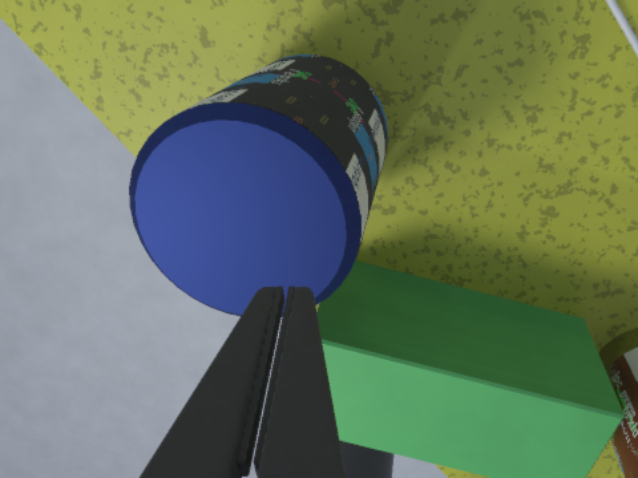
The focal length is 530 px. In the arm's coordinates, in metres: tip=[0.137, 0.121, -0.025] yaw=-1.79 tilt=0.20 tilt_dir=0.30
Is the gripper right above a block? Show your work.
Block: pixel (464, 377)
Spot straight below the gripper: (330, 199)
Error right in the picture ≈ 0.049 m
Error up in the picture ≈ -0.094 m
Picture right, in the arm's axes = (cos(yaw), sin(yaw)) = (cos(-1.79), sin(-1.79)) = (-0.217, -0.976)
Picture up, in the arm's axes = (-sin(yaw), cos(yaw)) = (0.976, -0.217)
Move = error right * picture right + error up * picture up = 0.049 * (-0.217, -0.976) + (-0.094) * (0.976, -0.217) = (-0.102, -0.027) m
Target = tip + move = (0.137, 0.121) + (-0.102, -0.027) = (0.035, 0.094) m
Distance to move = sqrt((-0.102)^2 + (-0.027)^2) = 0.106 m
Lined up (within 0.02 m)? 0.106 >= 0.02, so no
